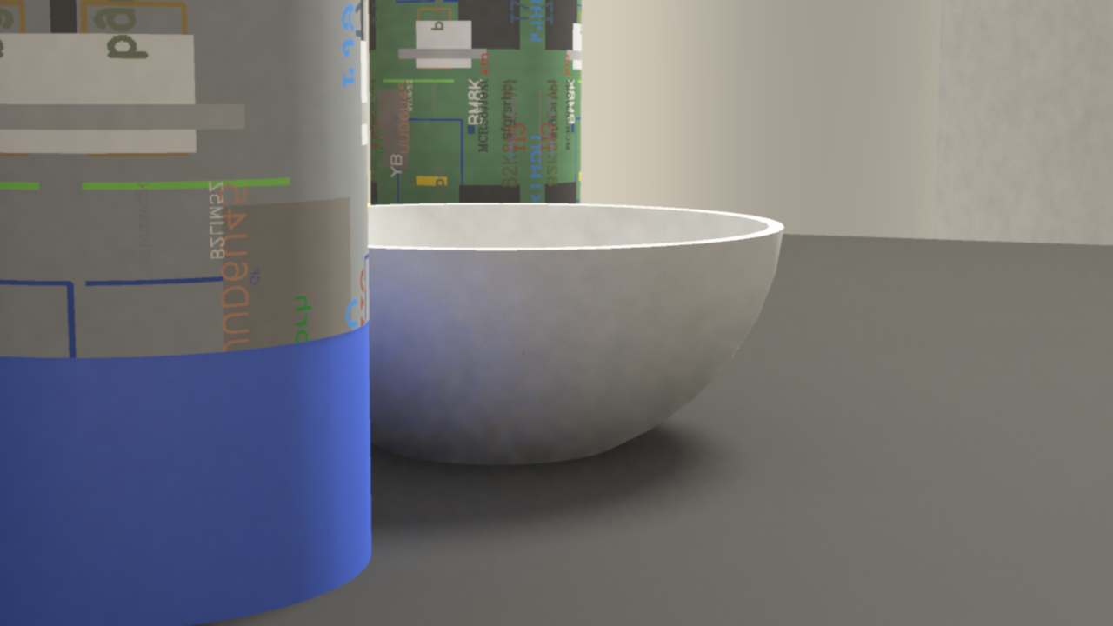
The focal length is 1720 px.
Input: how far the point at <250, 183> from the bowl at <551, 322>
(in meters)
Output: 0.088 m
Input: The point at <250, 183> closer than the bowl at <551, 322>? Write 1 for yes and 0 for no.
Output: 1
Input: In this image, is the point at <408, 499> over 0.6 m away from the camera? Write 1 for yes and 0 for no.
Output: 0
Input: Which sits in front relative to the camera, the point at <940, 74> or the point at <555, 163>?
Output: the point at <555, 163>
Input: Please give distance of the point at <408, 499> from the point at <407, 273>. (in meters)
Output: 0.044 m
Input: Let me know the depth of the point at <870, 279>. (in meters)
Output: 0.700 m
